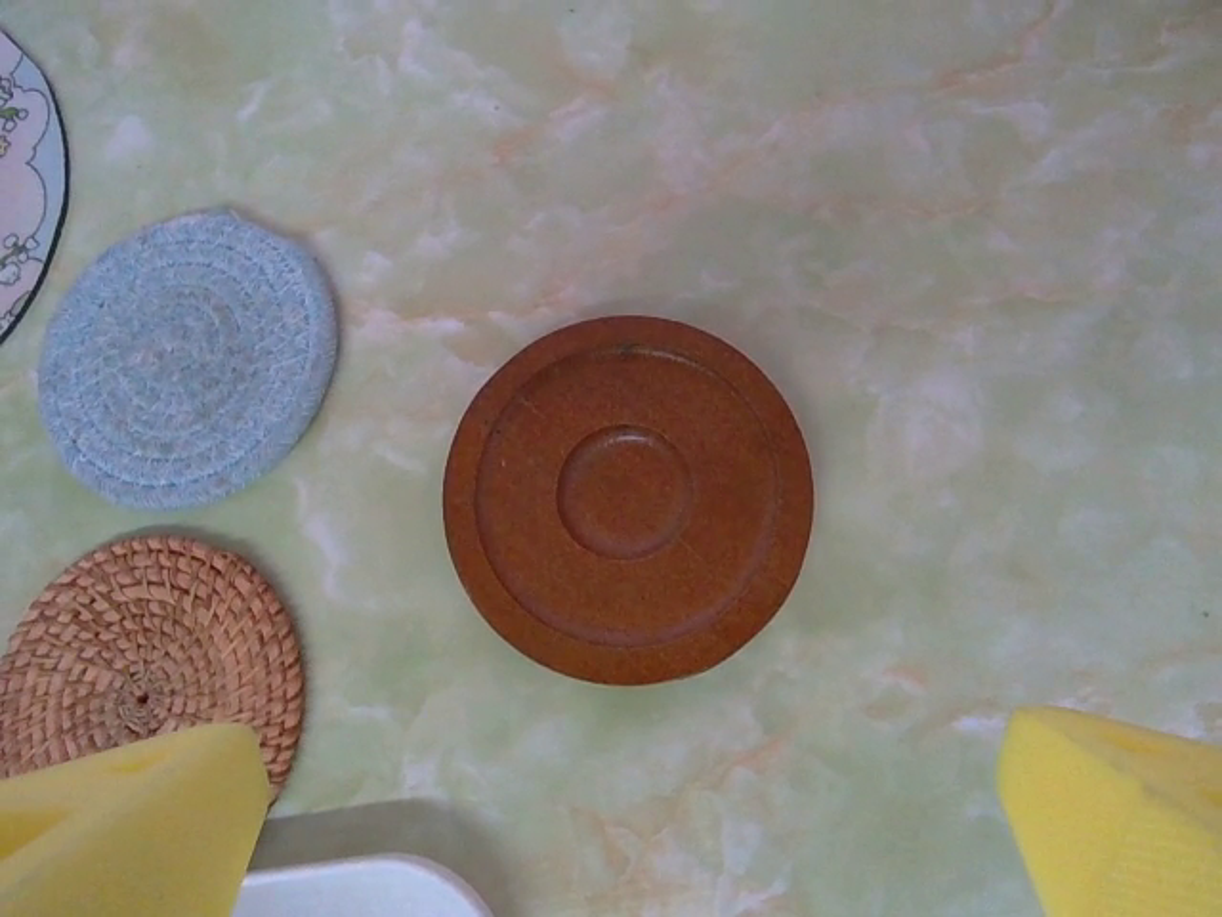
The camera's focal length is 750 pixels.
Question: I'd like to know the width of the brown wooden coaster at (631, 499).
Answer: around 10.9 cm

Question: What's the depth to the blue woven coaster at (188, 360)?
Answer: around 25.1 cm

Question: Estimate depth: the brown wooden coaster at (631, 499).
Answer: around 22.3 cm

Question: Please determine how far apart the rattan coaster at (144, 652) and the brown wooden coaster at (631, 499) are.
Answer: around 16.3 cm

